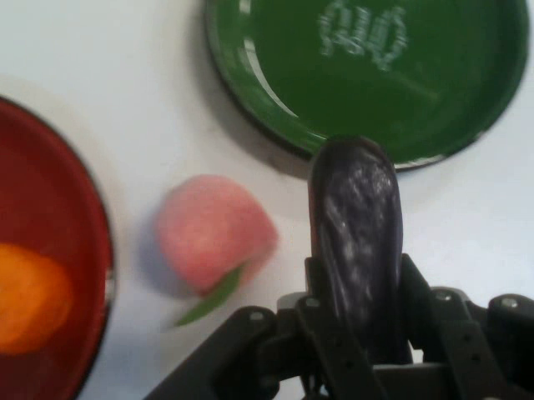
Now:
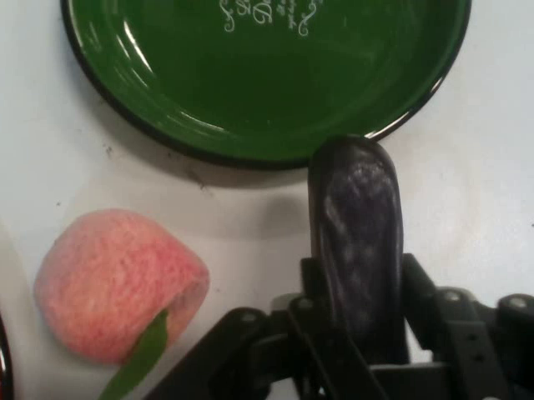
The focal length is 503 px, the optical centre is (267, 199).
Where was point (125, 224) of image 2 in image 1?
[230, 188]
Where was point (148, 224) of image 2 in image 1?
[244, 192]
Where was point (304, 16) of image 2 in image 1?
[386, 54]
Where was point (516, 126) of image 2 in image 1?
out of view
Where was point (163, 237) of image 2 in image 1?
[254, 205]
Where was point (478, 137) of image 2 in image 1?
[508, 179]
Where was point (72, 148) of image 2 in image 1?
[183, 122]
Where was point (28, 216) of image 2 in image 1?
[141, 168]
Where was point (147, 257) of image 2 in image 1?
[242, 216]
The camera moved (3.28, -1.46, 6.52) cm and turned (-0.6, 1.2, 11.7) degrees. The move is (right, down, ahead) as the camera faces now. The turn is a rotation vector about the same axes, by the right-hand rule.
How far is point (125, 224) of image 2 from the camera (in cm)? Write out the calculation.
Same point in image 1: (230, 188)
Lens distortion: small
With the camera's turn undone = (230, 188) rotated by (0.6, -1.2, -11.7) degrees = (217, 192)
Shift in x = 217 - 125 = 92 px
Pixels from centre = 217 - 267 = -50 px
Depth = (focal length * move right - pixels from centre * move ahead) / shift = (503 * 3.28 - (-50) * 6.52) / 92 = (1649.84 - (-326)) / 92 = 1975.84 / 92 = 21.5 cm
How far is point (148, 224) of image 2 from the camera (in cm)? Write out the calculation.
Same point in image 1: (244, 192)
Lens distortion: small
With the camera's turn undone = (244, 192) rotated by (0.6, -1.2, -11.7) degrees = (232, 193)
Shift in x = 232 - 148 = 84 px
Pixels from centre = 232 - 267 = -35 px
Depth = (focal length * move right - pixels from centre * move ahead) / shift = (503 * 3.28 - (-35) * 6.52) / 84 = (1649.84 - (-228.2)) / 84 = 1878.04 / 84 = 22.4 cm
